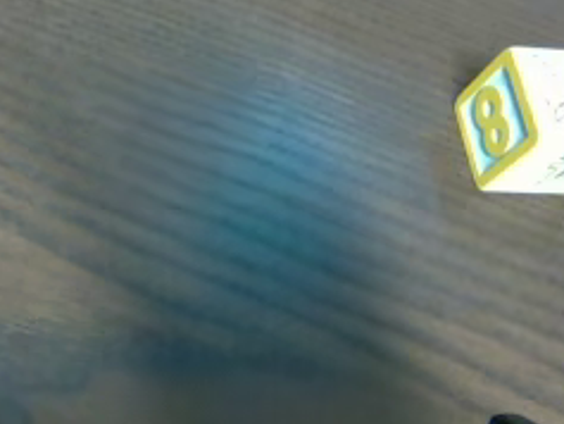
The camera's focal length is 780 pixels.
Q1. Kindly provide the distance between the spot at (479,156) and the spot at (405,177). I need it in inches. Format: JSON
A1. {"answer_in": 0.8}

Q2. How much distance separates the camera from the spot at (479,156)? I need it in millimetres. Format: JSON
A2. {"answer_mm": 231}

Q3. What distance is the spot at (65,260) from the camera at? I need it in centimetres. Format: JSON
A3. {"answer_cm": 18.2}

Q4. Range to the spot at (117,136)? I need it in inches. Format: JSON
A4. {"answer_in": 7.9}

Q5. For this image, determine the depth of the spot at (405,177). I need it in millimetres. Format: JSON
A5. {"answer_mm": 226}

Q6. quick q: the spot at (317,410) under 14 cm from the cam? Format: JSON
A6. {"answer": false}

